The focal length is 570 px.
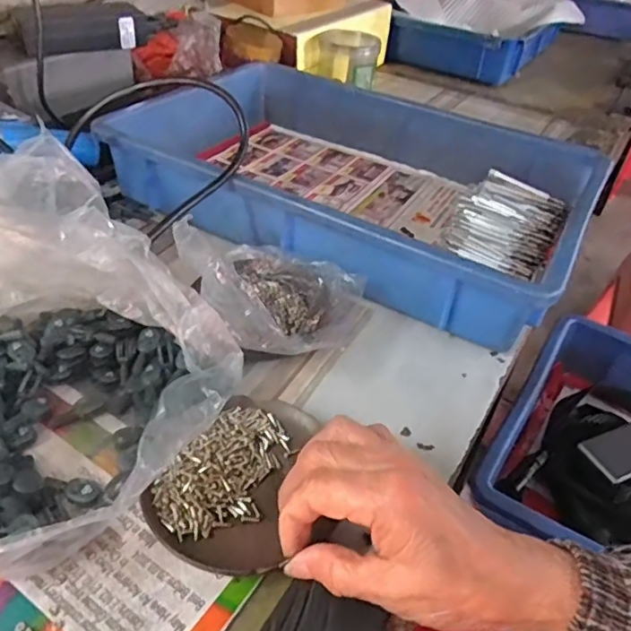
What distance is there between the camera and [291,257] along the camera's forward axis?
0.483 metres

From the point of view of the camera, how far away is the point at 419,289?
44.1cm

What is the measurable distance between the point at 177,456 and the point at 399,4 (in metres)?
0.970

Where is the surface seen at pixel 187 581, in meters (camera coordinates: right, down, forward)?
(-0.066, 0.137, 0.292)

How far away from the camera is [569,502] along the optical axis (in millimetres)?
521

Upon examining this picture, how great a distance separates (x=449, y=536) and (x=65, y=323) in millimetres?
291

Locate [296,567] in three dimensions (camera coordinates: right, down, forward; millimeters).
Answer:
(-9, 124, 279)

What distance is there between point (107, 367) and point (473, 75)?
0.836 m

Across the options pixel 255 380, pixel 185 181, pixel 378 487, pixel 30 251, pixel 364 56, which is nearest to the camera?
pixel 378 487

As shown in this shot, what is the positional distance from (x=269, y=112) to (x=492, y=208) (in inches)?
12.78

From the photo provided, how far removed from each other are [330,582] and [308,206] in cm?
27.5

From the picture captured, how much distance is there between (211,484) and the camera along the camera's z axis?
1.060 feet

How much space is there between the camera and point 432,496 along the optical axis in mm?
257

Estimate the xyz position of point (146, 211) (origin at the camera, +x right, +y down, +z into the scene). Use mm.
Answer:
(-166, -103, 558)

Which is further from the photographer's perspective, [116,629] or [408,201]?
[408,201]

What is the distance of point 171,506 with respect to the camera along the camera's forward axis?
0.308 m

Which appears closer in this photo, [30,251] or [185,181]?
[30,251]

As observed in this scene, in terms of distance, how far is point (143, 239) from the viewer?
404 mm

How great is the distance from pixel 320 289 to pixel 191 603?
0.821 feet

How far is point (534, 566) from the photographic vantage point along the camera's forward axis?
10.14 inches

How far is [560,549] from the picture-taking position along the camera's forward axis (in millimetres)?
280

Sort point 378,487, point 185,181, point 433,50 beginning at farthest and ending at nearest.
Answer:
point 433,50 → point 185,181 → point 378,487

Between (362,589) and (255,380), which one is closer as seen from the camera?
(362,589)
